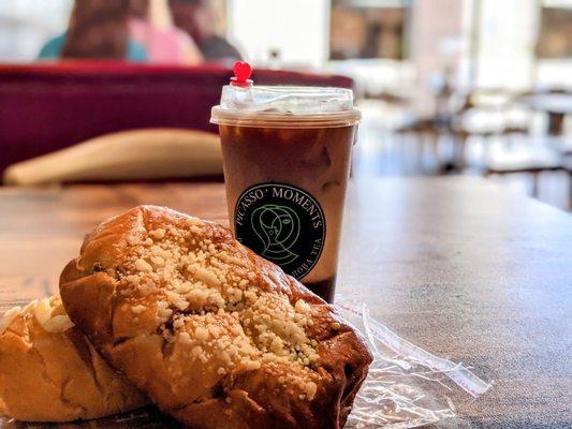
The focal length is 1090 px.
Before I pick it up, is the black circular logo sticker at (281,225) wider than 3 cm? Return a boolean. true
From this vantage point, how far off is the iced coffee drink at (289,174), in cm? 70.7
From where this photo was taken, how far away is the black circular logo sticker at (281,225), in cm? 70.2
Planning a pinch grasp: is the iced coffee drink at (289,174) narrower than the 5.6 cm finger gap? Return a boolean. false
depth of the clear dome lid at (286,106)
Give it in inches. 27.7
